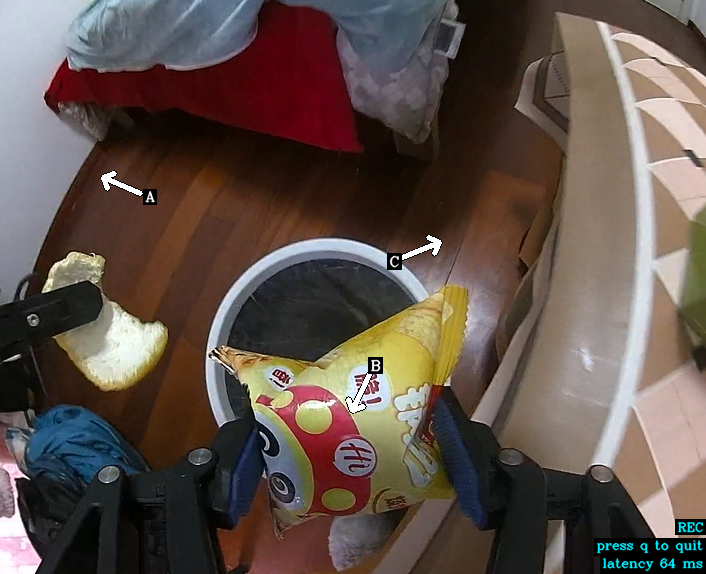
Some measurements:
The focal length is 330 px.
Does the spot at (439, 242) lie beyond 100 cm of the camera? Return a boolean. false
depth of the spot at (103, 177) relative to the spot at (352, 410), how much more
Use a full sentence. The extra depth of the spot at (103, 177) over the spot at (352, 410) is 95.2 cm.
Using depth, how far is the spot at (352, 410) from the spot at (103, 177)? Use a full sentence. distance from the spot at (352, 410) to the spot at (103, 177) is roughly 151.3 cm
